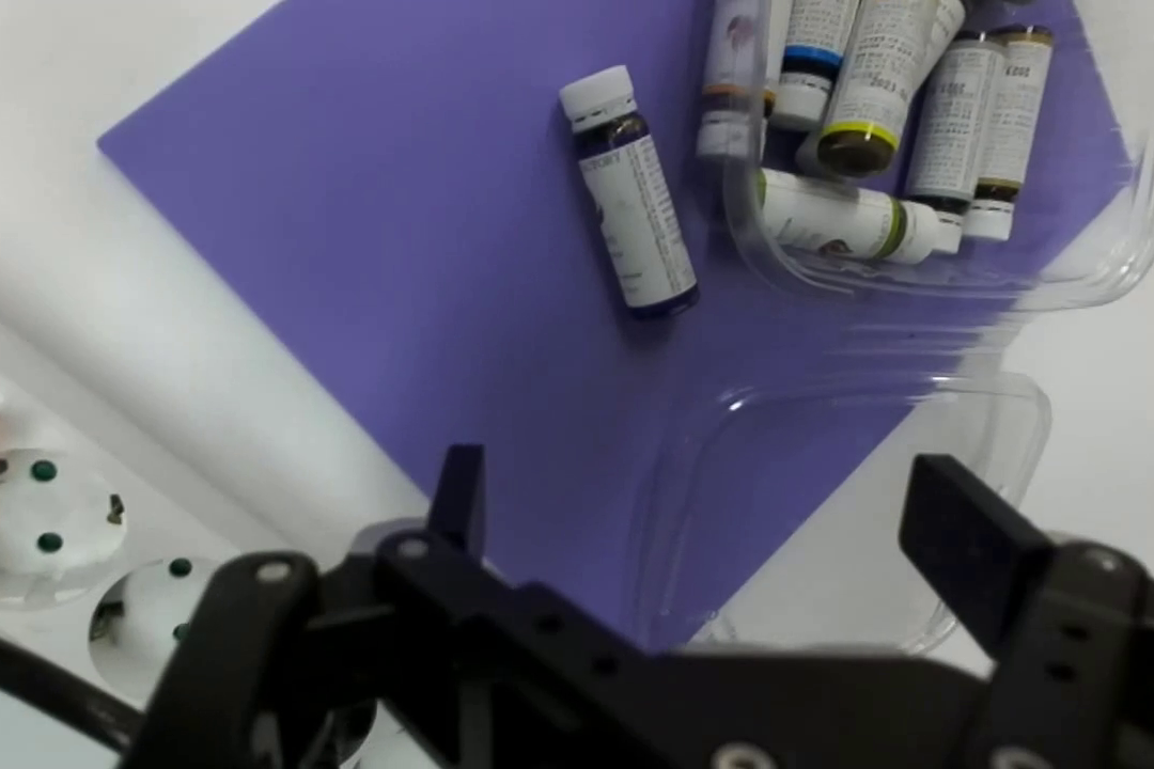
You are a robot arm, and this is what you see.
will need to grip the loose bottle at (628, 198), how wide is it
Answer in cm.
2.3 cm
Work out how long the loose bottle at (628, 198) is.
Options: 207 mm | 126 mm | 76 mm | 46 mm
76 mm
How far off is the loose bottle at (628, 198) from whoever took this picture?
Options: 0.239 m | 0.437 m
0.239 m
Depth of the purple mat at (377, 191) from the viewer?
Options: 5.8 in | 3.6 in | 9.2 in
9.2 in
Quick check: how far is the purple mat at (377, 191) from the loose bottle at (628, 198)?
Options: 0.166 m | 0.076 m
0.076 m
